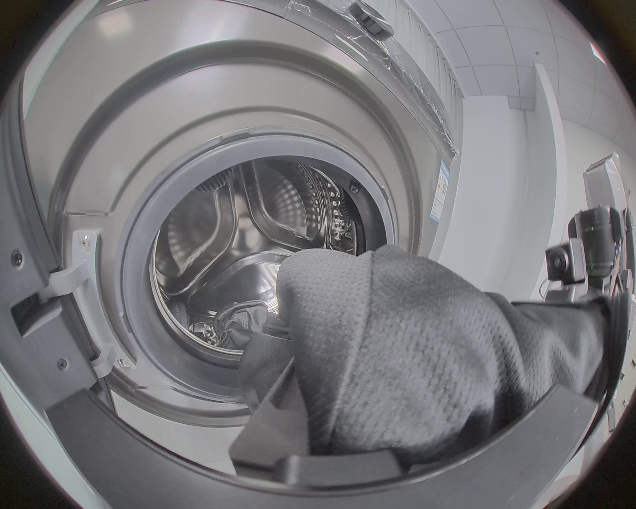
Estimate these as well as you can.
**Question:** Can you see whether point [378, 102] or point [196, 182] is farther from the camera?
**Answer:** Point [378, 102]

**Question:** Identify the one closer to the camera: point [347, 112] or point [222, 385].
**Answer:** Point [347, 112]

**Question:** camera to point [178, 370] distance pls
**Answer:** ~121 mm

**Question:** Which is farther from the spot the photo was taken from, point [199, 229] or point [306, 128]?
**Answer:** Point [199, 229]

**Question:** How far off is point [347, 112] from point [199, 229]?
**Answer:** ~365 mm

